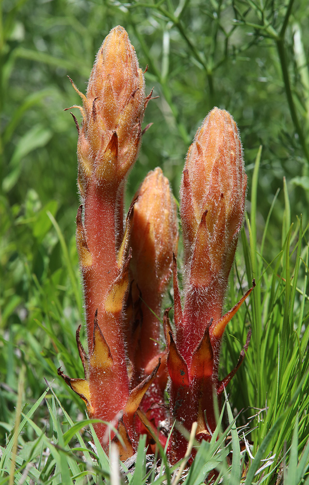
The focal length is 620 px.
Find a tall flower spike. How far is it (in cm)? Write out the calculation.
Pixel: (108, 232)
Endpoints: (105, 444), (114, 28)
Apparent size = √((114 − 105)² + (444 − 28)²) = 416 px
True size ≈ 19.1 cm
Distance from the camera = focal length × true size / apparent size = 620 × 19.1 / 416 = 28.5 cm
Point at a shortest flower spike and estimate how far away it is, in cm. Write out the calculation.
Pixel: (151, 282)
Endpoints: (155, 424), (157, 168)
Apparent size = √((157 − 155)² + (424 − 168)²) = 256 px
True size ≈ 13.2 cm
Distance from the camera = focal length × true size / apparent size = 620 × 13.2 / 256 = 32.0 cm
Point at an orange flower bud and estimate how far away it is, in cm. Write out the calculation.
Pixel: (212, 198)
Endpoints: (206, 285), (218, 109)
Apparent size = √((218 − 206)² + (285 − 109)²) = 176 px
True size ≈ 7.9 cm
Distance from the camera = focal length × true size / apparent size = 620 × 7.9 / 176 = 27.8 cm
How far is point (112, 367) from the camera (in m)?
0.285
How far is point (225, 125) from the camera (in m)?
0.279
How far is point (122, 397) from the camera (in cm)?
28.9
